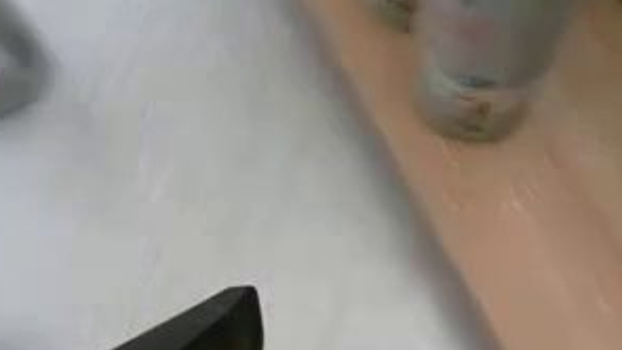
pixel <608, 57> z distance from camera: 30.8 centimeters
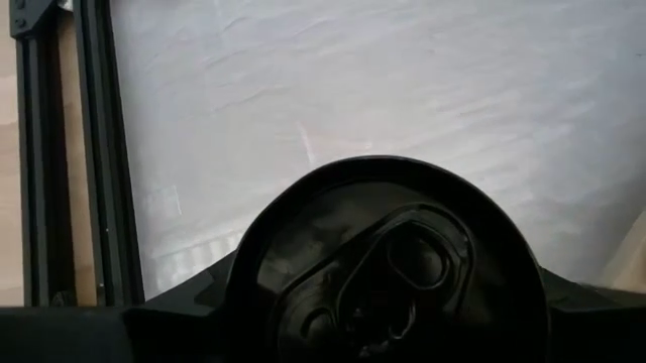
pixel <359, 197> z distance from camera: 7.7 centimeters
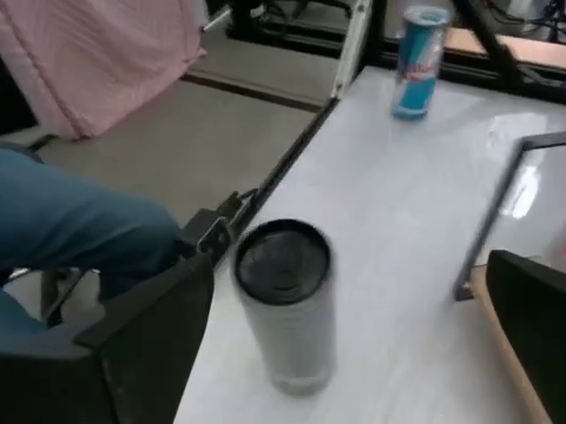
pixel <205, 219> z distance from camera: 36.0 centimeters
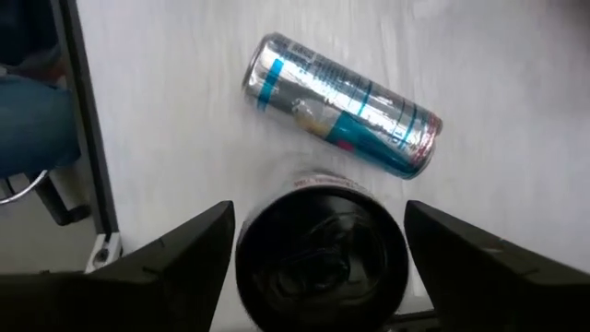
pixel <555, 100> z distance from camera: 24.2 centimeters
